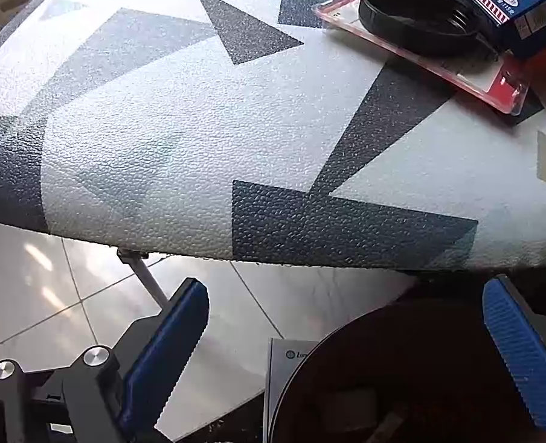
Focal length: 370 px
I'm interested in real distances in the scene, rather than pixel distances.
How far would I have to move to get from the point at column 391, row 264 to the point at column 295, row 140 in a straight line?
7.8 cm.

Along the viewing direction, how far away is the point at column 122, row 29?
24.2 cm.

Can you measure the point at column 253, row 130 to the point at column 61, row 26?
21.4 cm.

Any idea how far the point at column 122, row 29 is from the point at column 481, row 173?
26.9 cm.

